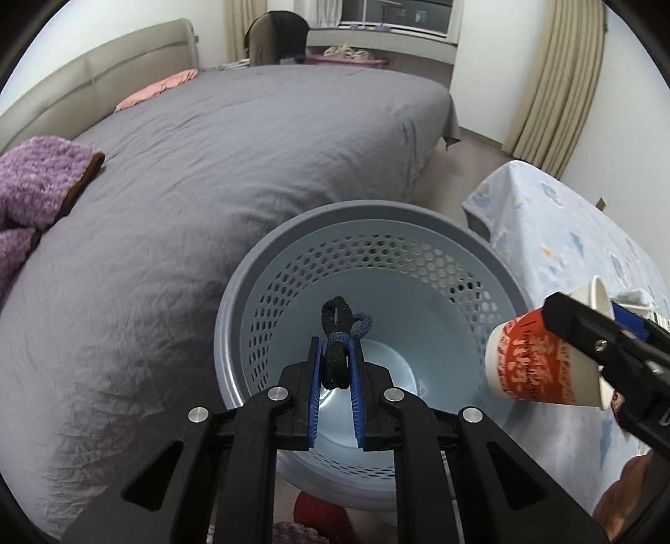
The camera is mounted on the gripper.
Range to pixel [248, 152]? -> 0.303 meters.
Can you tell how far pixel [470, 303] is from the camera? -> 0.255 meters.
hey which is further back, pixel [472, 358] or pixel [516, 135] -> Pixel [516, 135].
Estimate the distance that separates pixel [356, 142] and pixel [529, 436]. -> 0.440 meters.
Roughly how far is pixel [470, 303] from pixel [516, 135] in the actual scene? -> 1.913 meters.
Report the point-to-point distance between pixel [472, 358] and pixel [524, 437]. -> 0.127 meters.
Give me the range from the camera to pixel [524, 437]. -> 0.129 meters.
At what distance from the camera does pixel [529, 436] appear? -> 0.129 meters.
